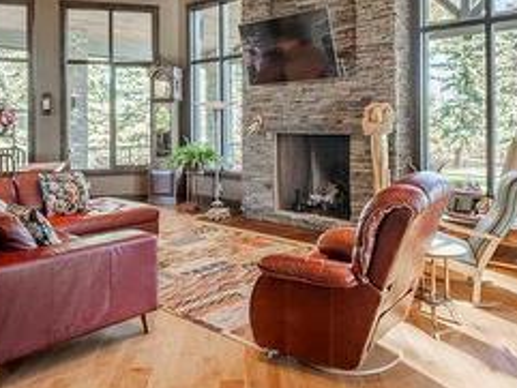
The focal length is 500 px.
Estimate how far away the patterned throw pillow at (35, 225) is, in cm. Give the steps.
Endpoints: (19, 204), (54, 245)
Physical size ≈ 30.6 cm
Apparent size = √((54 - 19)² + (245 - 204)²) = 54 px
Depth = focal length · physical size / apparent size = 500 · 30.6 / 54 = 283.3 cm
